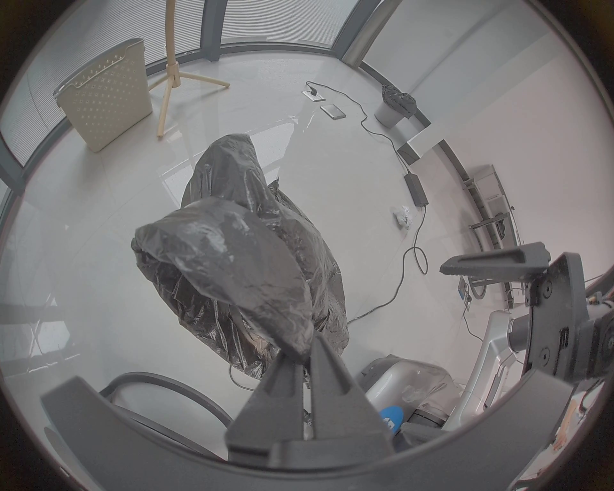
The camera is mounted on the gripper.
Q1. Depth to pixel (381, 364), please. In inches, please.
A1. I'd say 13.8 inches.

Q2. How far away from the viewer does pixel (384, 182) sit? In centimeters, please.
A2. Its depth is about 77.6 centimeters.

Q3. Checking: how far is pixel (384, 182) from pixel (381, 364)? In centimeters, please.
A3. About 79.0 centimeters apart.

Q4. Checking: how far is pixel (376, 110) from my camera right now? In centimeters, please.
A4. Estimated at 102.4 centimeters.

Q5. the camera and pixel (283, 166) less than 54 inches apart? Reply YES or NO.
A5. YES

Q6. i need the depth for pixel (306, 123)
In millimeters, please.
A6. Maybe 690 millimeters.

